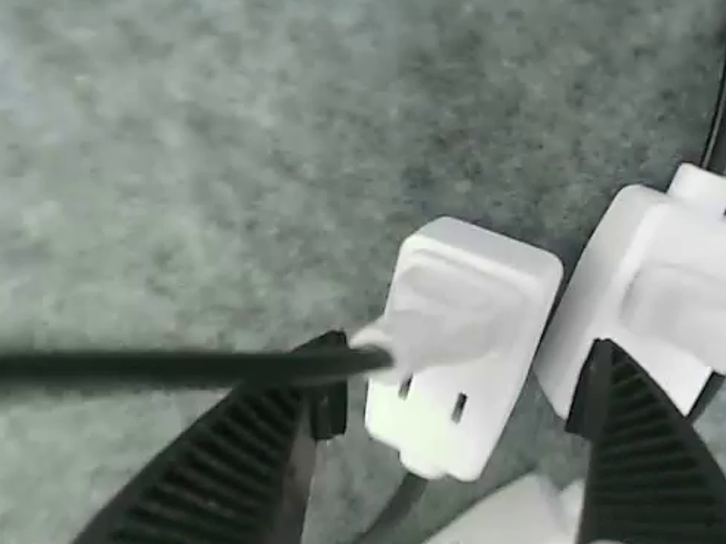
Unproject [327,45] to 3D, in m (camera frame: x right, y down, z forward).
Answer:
(-0.007, -0.046, 0.133)

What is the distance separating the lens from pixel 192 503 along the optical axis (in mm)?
87

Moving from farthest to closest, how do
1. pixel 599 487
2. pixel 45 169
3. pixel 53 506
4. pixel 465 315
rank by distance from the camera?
pixel 53 506 → pixel 45 169 → pixel 465 315 → pixel 599 487

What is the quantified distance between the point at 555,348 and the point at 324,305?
0.174ft

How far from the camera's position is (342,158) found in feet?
0.466

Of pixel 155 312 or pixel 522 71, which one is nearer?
pixel 522 71

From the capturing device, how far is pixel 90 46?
0.134 m

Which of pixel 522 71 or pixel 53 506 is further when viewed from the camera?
pixel 53 506

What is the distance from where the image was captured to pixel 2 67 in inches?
5.40

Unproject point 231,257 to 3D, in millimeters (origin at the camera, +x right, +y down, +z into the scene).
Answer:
(-30, -3, 154)

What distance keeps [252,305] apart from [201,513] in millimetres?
75

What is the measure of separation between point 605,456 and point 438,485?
0.281ft

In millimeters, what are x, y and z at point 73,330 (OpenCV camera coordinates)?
(-68, 14, 162)

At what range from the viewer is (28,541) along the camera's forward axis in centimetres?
18.5

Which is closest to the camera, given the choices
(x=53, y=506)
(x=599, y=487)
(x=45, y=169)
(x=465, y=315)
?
(x=599, y=487)

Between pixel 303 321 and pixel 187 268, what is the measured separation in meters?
0.029

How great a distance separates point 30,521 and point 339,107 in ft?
0.447

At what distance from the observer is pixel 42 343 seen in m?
0.163

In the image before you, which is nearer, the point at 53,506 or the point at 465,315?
the point at 465,315

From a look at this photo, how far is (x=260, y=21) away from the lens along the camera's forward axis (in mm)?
132

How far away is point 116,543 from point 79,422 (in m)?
0.099

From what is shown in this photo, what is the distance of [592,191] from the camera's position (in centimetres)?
14.4

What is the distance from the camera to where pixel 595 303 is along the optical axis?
0.138m
